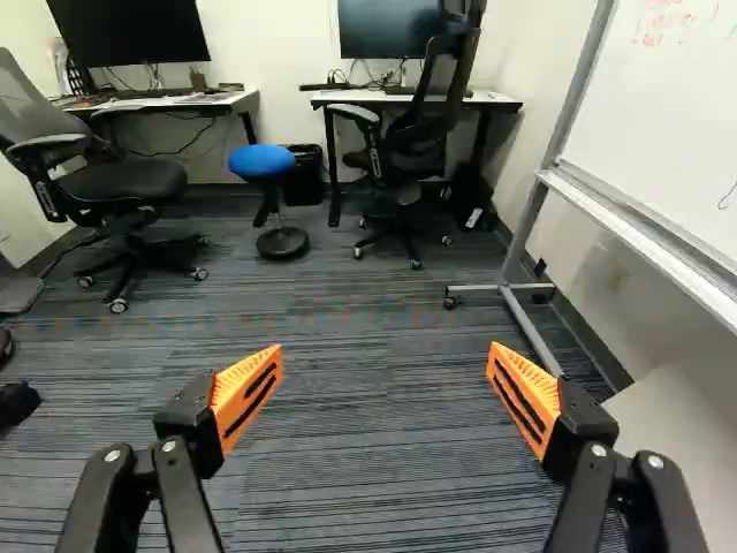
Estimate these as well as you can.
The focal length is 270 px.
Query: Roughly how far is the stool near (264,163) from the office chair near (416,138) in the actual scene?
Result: Around 0.73 metres
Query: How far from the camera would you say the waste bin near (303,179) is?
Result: Around 2.15 metres
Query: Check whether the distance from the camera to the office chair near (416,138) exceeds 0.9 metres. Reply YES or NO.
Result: YES
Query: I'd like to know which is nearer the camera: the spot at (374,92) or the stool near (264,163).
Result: The stool near (264,163)
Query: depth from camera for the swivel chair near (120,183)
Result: Around 1.20 metres
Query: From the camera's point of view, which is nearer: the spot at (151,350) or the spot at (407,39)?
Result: The spot at (151,350)
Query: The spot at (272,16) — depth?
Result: Around 1.64 metres
